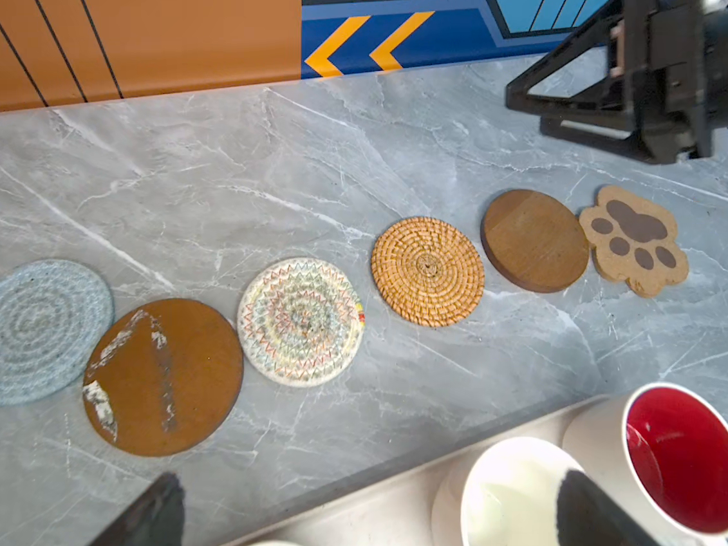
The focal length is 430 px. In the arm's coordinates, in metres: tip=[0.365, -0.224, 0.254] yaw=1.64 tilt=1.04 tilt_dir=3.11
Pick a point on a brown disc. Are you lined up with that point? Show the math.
Brown disc: pixel (163, 378)
Where the gripper would land, going straight down: (311, 533)
Error right in the image ≈ -0.114 m
Error up in the image ≈ 0.093 m
Image right, in the arm's axes = (cos(yaw), sin(yaw)) = (cos(1.64), sin(1.64)) = (-0.069, 0.998)
Image up, in the arm's axes = (-sin(yaw), cos(yaw)) = (-0.998, -0.069)
Move = error right * image right + error up * image up = -0.114 * (-0.069, 0.998) + 0.093 * (-0.998, -0.069) = (-0.085, -0.120) m
Goal = tip + move = (0.365, -0.224) + (-0.085, -0.120) = (0.280, -0.344) m
Distance to move = sqrt((-0.085)^2 + (-0.120)^2) = 0.147 m
Lined up (within 0.02 m)? 0.147 >= 0.02, so no
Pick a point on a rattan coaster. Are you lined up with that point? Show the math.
Rattan coaster: pixel (424, 260)
Where the gripper would land, going straight down: (311, 533)
Error right in the image ≈ 0.092 m
Error up in the image ≈ 0.205 m
Image right, in the arm's axes = (cos(yaw), sin(yaw)) = (cos(1.64), sin(1.64)) = (-0.069, 0.998)
Image up, in the arm's axes = (-sin(yaw), cos(yaw)) = (-0.998, -0.069)
Move = error right * image right + error up * image up = 0.092 * (-0.069, 0.998) + 0.205 * (-0.998, -0.069) = (-0.211, 0.078) m
Goal = tip + move = (0.365, -0.224) + (-0.211, 0.078) = (0.154, -0.146) m
Distance to move = sqrt((-0.211)^2 + 0.078^2) = 0.225 m
Lined up (within 0.02 m)? 0.225 >= 0.02, so no
